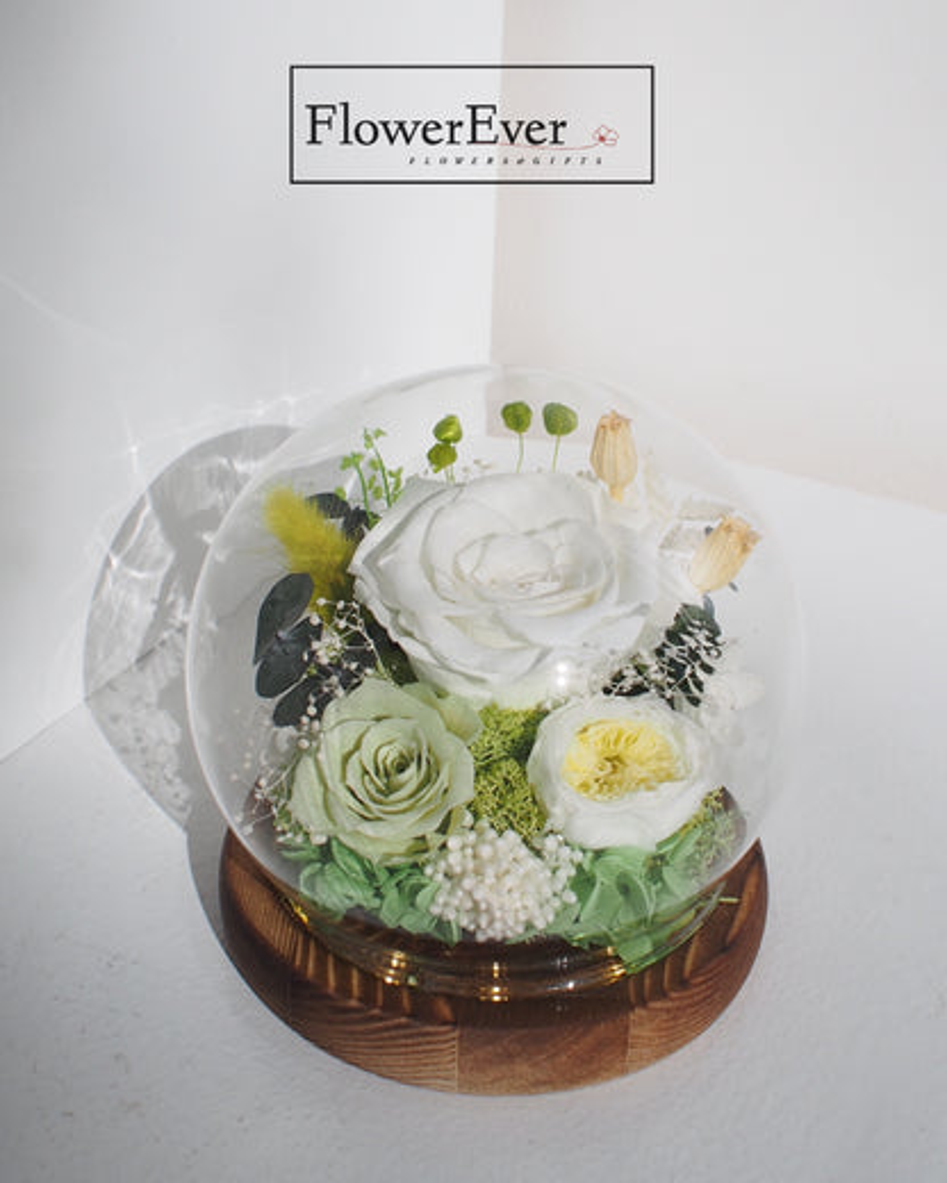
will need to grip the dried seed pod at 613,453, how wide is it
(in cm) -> It measures about 1.1 cm.
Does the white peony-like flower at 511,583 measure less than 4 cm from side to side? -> no
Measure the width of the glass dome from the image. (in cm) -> It's about 14.8 cm across.
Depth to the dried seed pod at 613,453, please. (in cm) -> I'd say 44.5 cm.
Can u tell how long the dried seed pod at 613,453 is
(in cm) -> 2.2 cm.
